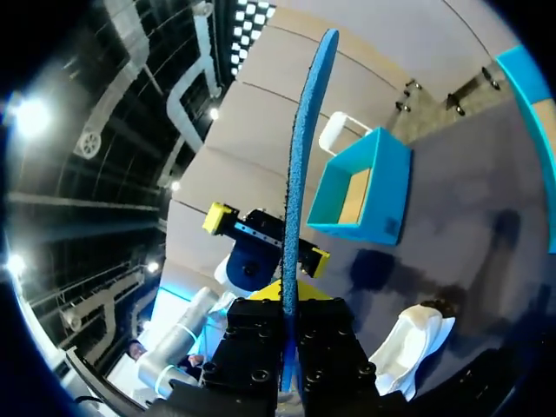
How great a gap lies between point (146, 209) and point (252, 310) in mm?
6116

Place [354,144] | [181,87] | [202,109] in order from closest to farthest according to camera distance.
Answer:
[354,144]
[181,87]
[202,109]

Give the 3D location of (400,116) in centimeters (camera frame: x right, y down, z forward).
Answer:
(133.7, -118.3, 171.4)

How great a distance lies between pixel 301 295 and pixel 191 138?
6036mm

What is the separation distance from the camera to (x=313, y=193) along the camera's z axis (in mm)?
1994

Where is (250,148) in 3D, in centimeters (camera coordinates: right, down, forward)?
(-41.9, -68.9, 180.7)

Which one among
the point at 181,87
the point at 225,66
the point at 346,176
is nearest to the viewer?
the point at 346,176

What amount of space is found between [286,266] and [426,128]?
6.378 feet

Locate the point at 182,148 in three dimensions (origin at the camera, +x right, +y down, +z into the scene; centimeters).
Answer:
(-349.2, -208.3, 488.6)

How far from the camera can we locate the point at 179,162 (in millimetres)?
4930

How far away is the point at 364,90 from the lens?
64.24 inches

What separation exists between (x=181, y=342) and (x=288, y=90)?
2151 mm

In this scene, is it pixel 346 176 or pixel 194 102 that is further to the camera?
pixel 194 102

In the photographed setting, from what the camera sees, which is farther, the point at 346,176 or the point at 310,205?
the point at 310,205

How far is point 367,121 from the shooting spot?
180.7 centimetres

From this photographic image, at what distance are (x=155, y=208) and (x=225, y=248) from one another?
16.008ft

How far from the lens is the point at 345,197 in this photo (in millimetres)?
791

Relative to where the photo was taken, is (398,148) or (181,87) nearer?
(398,148)

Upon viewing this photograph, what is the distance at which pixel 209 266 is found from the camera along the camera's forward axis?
1.781 metres

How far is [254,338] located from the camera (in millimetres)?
63

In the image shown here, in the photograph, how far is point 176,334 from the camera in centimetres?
42.0

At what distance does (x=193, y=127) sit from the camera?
4.560 m

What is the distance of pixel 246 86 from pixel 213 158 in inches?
34.26
